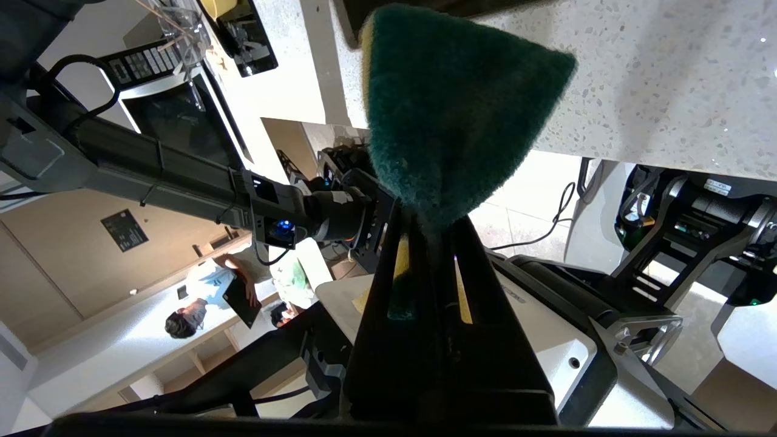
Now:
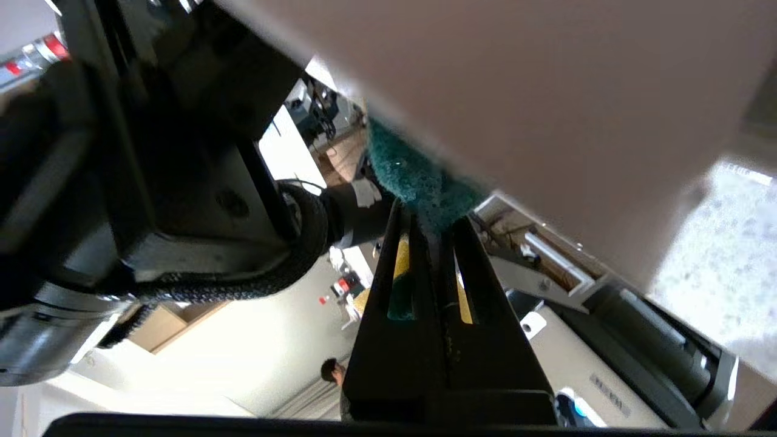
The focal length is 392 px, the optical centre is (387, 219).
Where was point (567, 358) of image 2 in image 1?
hidden
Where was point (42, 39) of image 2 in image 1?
hidden
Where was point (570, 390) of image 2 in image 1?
hidden
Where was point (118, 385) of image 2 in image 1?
out of view
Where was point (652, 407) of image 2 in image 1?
[542, 301]
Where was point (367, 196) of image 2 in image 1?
[342, 199]
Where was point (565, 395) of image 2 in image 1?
hidden
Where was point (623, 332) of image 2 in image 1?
[531, 274]
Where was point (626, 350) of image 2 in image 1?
[528, 276]
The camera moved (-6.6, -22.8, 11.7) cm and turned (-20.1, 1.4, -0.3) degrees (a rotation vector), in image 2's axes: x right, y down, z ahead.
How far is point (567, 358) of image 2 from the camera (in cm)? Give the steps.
Same point in image 1: hidden, so can't triangulate
Depth ≈ 35.5 cm
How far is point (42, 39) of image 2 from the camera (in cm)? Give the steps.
Same point in image 1: hidden, so can't triangulate
Depth ≈ 102.3 cm
